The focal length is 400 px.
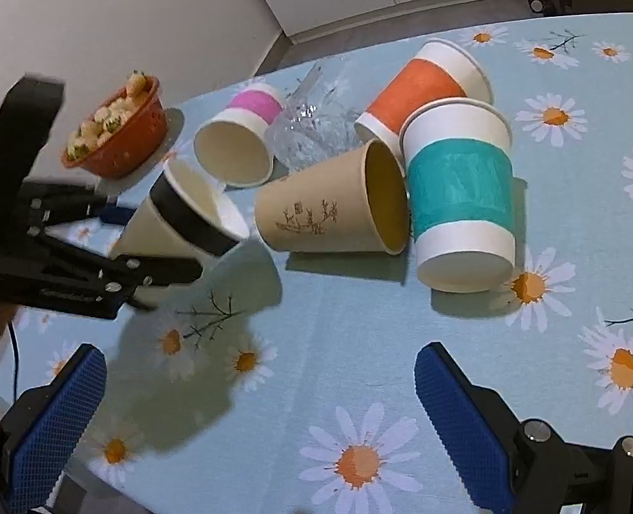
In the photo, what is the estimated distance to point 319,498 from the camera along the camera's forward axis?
0.183 m

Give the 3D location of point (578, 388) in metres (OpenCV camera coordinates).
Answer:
(0.134, 0.066, 0.160)

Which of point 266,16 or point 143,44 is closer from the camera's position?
point 143,44

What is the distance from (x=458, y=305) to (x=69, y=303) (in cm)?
21.0

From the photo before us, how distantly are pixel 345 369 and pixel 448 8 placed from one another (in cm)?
153.4

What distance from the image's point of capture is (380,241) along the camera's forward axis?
0.723 ft

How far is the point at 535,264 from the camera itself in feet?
0.682

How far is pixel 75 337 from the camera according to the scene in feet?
1.129

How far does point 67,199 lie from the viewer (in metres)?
0.228

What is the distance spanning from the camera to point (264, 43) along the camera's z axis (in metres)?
1.440

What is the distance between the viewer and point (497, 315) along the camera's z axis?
20.3 centimetres

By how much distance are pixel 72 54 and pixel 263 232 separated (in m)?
0.827

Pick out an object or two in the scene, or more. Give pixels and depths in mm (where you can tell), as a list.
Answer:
- cup (185,219): 223 mm
- daisy tablecloth (586,394)

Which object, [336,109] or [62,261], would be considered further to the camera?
[336,109]

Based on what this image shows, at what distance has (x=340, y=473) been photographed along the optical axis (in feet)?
0.614

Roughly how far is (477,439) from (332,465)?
13.4 centimetres

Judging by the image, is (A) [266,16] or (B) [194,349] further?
(A) [266,16]

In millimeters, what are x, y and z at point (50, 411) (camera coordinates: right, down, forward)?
(-59, 37, 71)
